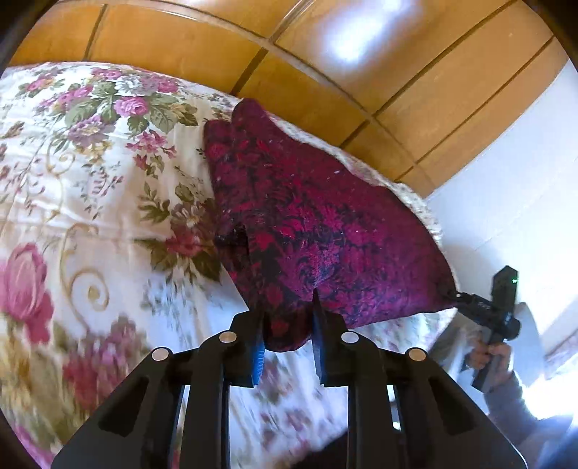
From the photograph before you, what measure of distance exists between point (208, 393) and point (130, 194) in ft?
0.568

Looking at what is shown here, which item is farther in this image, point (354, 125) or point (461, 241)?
point (461, 241)

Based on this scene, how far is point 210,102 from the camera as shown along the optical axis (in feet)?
1.009

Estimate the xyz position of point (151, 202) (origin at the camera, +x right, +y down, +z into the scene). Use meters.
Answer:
(-0.116, -0.033, 0.163)

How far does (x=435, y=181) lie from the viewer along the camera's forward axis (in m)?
1.040

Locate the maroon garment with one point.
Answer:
(318, 224)

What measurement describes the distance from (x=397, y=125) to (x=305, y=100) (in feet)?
1.218

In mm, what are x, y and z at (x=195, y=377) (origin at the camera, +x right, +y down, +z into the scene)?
(-28, 42, 54)

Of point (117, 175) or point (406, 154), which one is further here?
point (406, 154)

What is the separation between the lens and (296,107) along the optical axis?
52.3 cm

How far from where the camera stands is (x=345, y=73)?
449 mm

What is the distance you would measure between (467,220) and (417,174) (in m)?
0.455

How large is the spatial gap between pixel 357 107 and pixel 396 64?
195 mm

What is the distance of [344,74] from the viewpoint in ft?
1.480

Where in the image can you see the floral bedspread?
(72, 180)

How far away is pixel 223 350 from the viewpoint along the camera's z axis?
68mm

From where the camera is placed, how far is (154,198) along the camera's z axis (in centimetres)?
16.7

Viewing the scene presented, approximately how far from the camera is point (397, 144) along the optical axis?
2.397 feet

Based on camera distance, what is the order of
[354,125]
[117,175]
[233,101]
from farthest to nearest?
[354,125]
[233,101]
[117,175]
